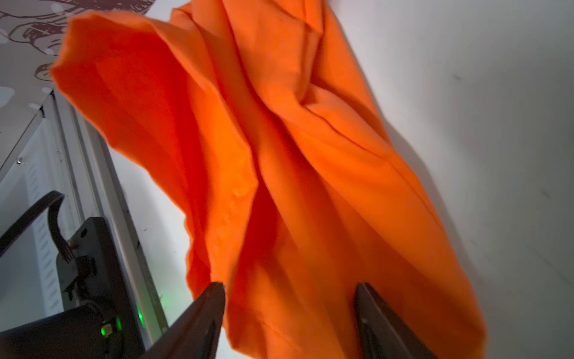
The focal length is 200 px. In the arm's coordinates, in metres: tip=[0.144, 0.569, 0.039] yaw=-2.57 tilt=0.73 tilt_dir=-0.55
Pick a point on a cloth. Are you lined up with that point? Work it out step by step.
Cloth: at (228, 95)
Going straight down, the gripper lands at: (304, 277)
Offset right in the picture ≈ -0.028 m
Offset up in the picture ≈ 0.092 m
Picture right, in the arm's axes = (cos(yaw), sin(yaw)) = (cos(-2.57), sin(-2.57)) = (-0.841, -0.541)
Picture up, in the arm's axes = (-sin(yaw), cos(yaw)) = (0.541, -0.841)
Move = offset right × picture right + offset up × picture up = -0.028 × (-0.841, -0.541) + 0.092 × (0.541, -0.841) = (0.073, -0.062) m
Goal = tip + move = (0.144, 0.569) + (0.073, -0.062) = (0.217, 0.507) m
Distance to move = √(0.073² + (-0.062)²) = 0.096 m
Lined up (within 0.02 m)? 0.096 ≥ 0.02, so no
